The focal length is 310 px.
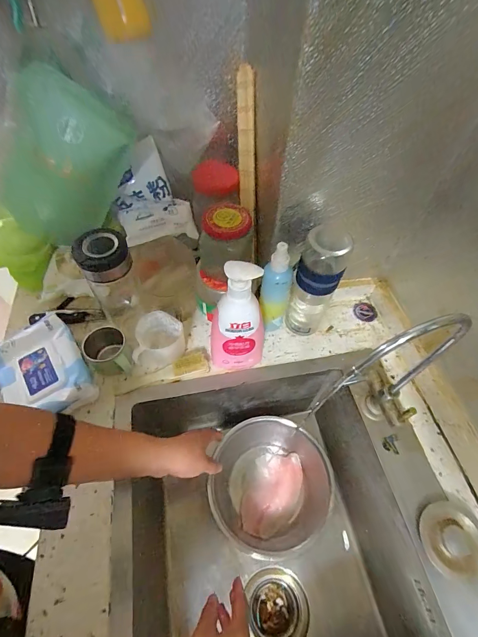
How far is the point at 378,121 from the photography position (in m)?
0.356

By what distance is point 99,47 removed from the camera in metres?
0.386

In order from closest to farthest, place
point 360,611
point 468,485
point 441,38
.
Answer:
point 441,38
point 468,485
point 360,611

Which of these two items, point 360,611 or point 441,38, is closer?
point 441,38

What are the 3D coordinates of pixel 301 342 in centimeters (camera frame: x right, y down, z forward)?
(11.2, 4.4, 56.3)

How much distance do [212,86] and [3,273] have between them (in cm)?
56.5

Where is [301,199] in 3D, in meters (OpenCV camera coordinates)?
(0.086, -0.164, 0.432)

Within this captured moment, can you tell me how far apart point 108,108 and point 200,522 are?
71.1 cm

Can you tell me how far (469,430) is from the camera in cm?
44.4

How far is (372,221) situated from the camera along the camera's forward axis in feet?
1.607

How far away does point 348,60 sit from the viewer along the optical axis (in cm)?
30.2

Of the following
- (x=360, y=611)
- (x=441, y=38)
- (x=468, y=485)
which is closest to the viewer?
(x=441, y=38)

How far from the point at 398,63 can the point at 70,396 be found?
22.25 inches

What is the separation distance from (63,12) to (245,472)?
0.711 m

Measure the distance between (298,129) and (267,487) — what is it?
1.893ft

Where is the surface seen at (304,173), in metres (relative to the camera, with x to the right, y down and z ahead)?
(0.083, -0.183, 0.395)

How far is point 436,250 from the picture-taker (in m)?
0.529

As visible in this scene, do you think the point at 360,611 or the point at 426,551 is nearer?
the point at 426,551

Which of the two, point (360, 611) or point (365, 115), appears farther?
point (360, 611)

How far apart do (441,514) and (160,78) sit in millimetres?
787

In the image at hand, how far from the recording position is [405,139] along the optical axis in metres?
0.379

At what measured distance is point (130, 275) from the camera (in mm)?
561

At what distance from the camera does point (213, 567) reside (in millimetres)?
523
